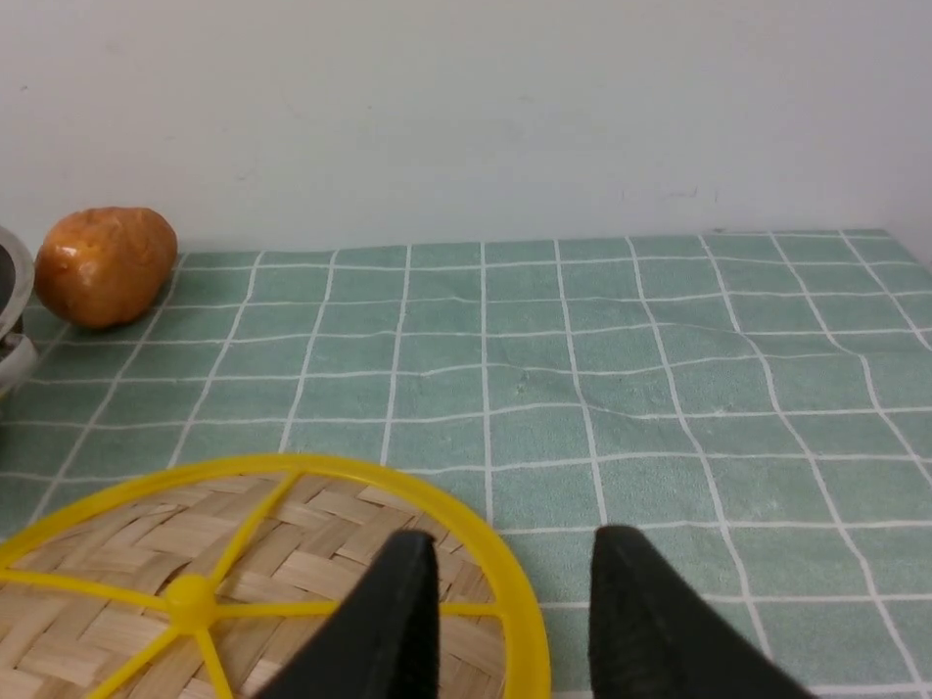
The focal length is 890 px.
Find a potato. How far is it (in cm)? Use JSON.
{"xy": [111, 247], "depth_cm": 47.9}
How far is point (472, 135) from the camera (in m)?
0.541
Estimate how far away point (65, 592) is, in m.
0.306
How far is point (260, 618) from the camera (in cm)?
28.8
